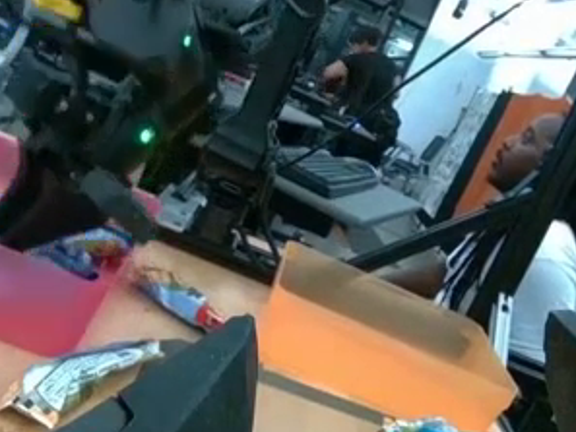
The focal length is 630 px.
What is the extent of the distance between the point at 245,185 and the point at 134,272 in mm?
185

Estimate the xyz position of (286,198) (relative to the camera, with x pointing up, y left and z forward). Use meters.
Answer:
(0.030, 0.001, 1.100)

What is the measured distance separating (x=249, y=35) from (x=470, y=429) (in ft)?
1.34

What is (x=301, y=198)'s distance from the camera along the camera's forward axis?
1.10m

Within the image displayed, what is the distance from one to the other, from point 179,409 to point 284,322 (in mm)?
508

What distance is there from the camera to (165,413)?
7.1 cm

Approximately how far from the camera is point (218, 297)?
669mm

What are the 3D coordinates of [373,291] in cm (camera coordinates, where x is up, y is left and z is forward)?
(-9.0, -10.2, 73.8)

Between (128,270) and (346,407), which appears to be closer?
(346,407)

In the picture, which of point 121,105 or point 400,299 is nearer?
point 121,105

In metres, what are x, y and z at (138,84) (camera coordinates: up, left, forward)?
(0.087, 0.098, 0.426)

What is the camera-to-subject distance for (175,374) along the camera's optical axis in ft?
0.27

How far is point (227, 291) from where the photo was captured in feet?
2.29

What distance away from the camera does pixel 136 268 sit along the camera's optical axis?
2.131 feet

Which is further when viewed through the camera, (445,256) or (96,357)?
(445,256)

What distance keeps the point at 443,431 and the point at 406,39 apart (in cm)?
437.9

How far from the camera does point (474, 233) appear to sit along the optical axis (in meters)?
0.80

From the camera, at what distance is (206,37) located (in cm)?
47.8

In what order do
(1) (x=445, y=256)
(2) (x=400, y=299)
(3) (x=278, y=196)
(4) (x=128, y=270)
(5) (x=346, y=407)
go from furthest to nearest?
(3) (x=278, y=196)
(1) (x=445, y=256)
(2) (x=400, y=299)
(4) (x=128, y=270)
(5) (x=346, y=407)

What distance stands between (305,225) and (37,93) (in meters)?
0.73

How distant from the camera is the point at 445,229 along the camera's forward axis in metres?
0.77

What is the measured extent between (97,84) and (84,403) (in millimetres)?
211

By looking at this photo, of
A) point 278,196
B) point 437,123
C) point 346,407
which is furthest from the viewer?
point 437,123
